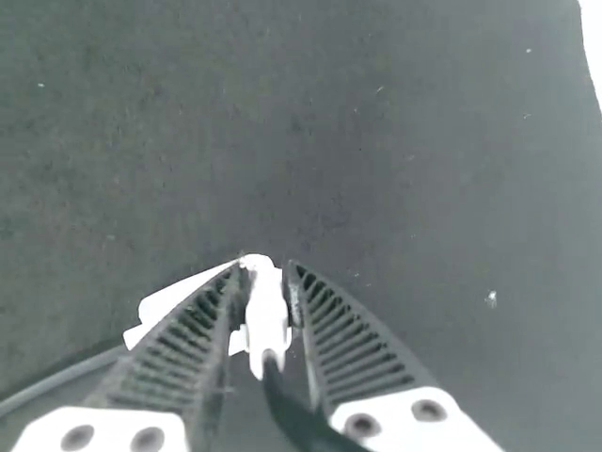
Depth of the point at (571,396) from the viewer? (in inches) Leave out the unit.
9
how far away is the point at (509,288) from the camera in this shot
(in inches) Leave out the unit.
9
I want the one farther from the camera, the white plug at pixel (264,315) or the point at (345,243).
point at (345,243)
Range to the point at (68,171)? (in inches) Leave out the unit.
6
For my depth test, please say which of the point at (472,439) and the point at (514,217) is the farther object.
point at (514,217)
What is the depth value of the point at (555,350)? (in inches) Leave out the unit.
9
